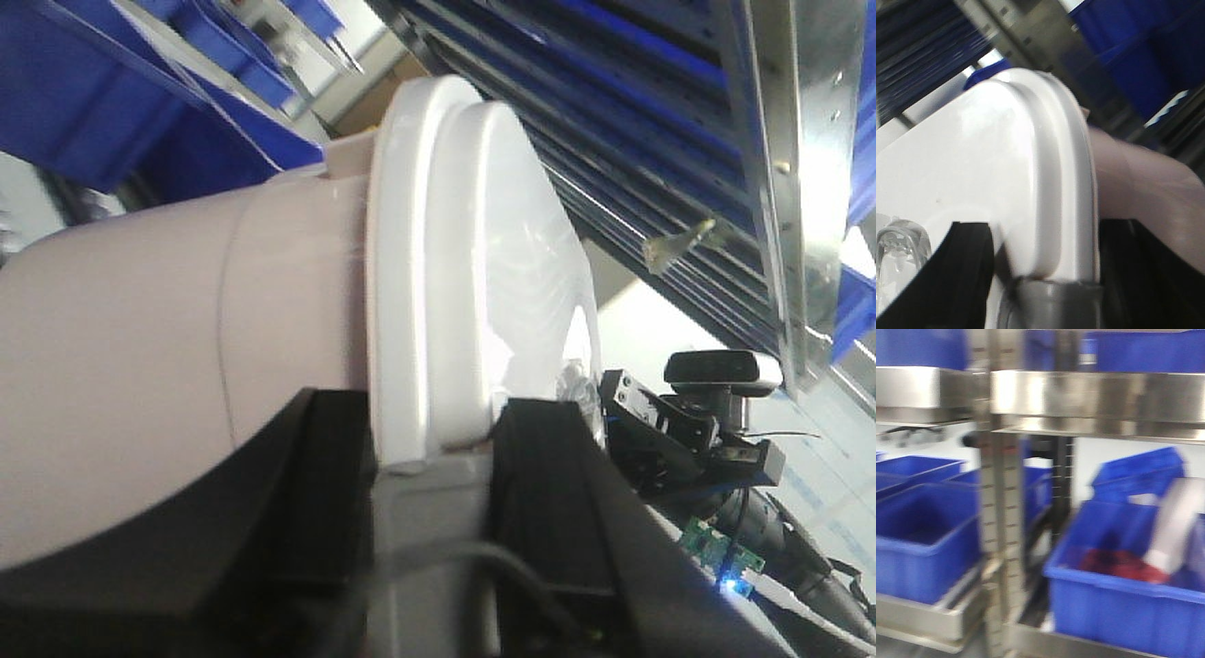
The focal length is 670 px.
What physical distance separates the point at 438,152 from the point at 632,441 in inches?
14.61

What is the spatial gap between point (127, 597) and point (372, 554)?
0.041 metres

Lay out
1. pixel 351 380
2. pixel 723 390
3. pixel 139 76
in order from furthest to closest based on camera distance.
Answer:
pixel 139 76
pixel 723 390
pixel 351 380

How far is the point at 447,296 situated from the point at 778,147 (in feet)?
2.028

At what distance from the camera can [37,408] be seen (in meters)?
0.173

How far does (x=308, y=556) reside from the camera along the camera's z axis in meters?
0.082

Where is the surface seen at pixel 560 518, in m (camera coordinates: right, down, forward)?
(0.018, 0.028, 0.086)

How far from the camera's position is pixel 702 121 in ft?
2.490

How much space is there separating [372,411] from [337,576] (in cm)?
3.2

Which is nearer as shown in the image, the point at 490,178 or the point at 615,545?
the point at 615,545

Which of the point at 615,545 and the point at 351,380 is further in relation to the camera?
the point at 351,380

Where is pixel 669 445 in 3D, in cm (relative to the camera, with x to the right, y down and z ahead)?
(15.5, 9.2, 42.4)

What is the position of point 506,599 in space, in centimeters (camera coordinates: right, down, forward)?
(1.1, 3.8, 8.7)

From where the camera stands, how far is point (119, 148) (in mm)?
778

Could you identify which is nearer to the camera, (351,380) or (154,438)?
(351,380)

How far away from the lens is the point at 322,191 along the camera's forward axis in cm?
14.6

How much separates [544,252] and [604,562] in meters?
0.090

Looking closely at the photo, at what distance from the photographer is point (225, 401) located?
0.145 metres

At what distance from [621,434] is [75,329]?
14.09 inches

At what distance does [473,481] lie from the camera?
103 mm

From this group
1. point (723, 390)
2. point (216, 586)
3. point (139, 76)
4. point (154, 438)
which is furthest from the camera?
point (139, 76)

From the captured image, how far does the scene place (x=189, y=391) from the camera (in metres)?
0.151

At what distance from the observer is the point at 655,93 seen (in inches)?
30.91
